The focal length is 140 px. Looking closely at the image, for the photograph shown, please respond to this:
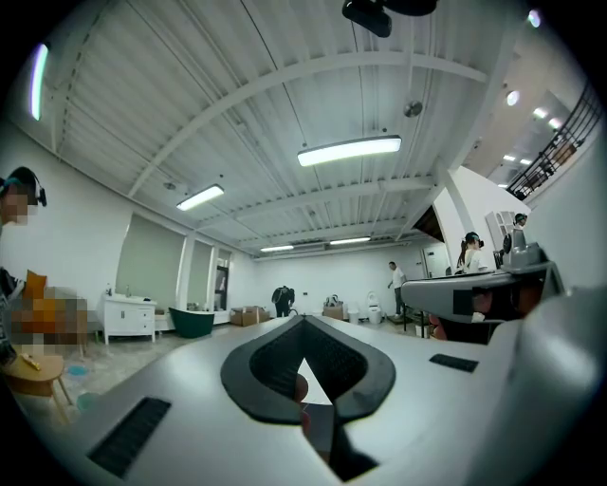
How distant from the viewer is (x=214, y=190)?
1.85 metres

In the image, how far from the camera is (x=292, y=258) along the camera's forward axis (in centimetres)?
562.6

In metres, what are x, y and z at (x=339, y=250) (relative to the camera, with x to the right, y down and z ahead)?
(1.328, 0.231, 5.046)

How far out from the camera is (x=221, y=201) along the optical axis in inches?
105.78

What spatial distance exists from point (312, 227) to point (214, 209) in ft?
8.42

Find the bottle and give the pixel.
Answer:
(300, 387)

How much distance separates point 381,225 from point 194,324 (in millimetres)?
5283

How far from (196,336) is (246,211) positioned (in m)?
3.13

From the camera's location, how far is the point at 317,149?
4.560 feet

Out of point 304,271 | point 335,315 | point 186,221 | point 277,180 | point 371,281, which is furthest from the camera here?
point 304,271

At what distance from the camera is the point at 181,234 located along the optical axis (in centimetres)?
318.1

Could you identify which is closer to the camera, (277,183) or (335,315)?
(277,183)

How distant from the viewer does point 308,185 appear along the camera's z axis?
240.8cm

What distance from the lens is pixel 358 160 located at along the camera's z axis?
6.085 feet

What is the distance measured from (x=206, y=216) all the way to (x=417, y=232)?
252.51 inches

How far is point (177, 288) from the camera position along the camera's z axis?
9.521ft

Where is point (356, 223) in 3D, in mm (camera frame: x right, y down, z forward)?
(1510, -565, 3838)

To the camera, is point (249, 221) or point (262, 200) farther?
point (249, 221)
